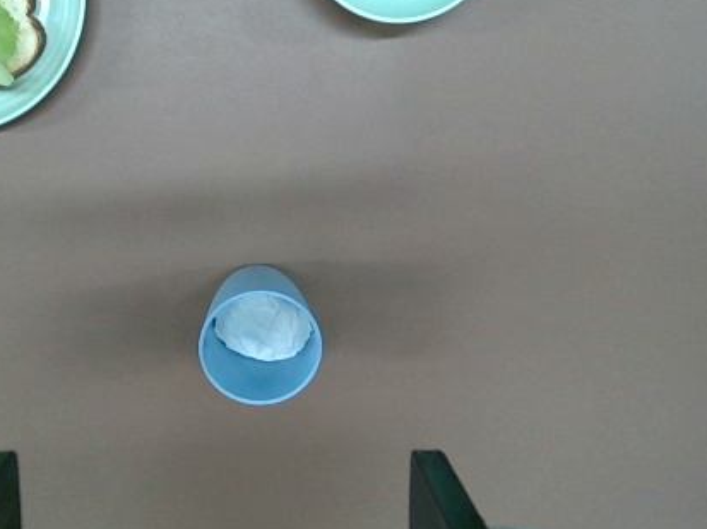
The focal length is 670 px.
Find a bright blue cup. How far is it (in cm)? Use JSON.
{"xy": [243, 379], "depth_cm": 46.2}
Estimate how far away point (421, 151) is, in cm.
50.8
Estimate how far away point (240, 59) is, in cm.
49.1
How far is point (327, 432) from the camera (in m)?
0.554
